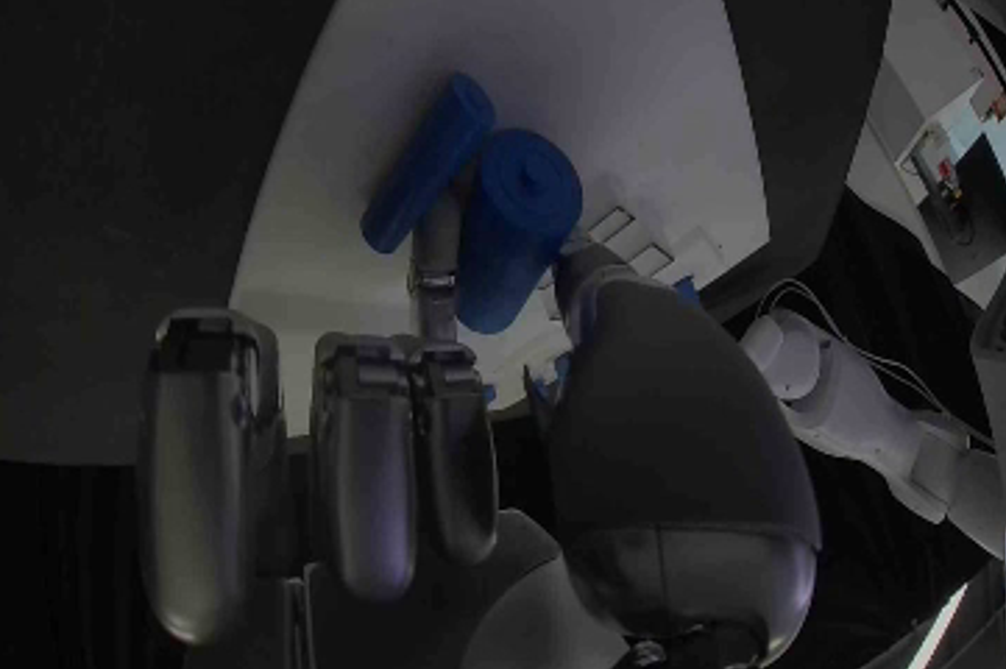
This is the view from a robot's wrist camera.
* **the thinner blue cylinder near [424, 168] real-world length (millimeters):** 50
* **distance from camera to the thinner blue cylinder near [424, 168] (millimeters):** 92
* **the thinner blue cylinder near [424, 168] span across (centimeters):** 1.5
